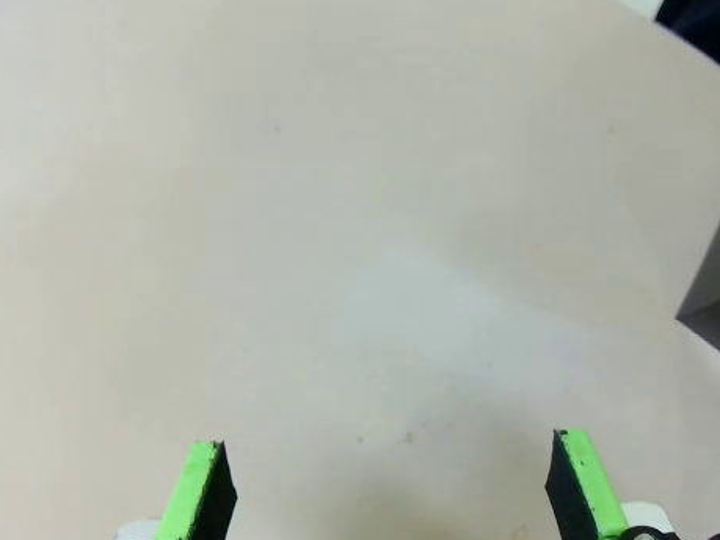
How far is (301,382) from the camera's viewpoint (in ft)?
1.003

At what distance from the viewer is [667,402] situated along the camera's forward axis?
0.905 feet

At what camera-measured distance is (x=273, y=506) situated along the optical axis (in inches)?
11.51

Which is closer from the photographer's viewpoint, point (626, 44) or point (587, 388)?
point (587, 388)

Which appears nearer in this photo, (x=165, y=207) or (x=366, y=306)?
(x=366, y=306)

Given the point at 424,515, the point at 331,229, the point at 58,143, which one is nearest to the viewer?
the point at 424,515

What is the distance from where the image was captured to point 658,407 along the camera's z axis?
27.6 cm

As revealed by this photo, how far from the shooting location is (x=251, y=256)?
1.068ft

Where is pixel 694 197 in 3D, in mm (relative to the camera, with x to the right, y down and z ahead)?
(198, -46, 298)

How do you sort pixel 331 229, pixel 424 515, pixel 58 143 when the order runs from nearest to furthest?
1. pixel 424 515
2. pixel 331 229
3. pixel 58 143

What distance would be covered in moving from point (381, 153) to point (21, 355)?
270 mm

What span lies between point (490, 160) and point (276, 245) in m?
0.132

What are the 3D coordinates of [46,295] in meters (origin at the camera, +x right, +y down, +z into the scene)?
(-0.208, 0.015, 0.341)

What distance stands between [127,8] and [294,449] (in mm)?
345

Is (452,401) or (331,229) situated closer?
(452,401)

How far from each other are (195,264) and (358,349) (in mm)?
110

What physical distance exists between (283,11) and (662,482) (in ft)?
1.233

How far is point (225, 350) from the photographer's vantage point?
1.035 ft

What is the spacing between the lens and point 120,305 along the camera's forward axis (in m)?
0.331

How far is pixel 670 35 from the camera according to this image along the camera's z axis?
322 mm

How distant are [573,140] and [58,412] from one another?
0.358m

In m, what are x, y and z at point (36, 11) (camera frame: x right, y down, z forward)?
(-0.278, -0.229, 0.406)

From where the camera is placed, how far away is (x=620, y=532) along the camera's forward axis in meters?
0.091
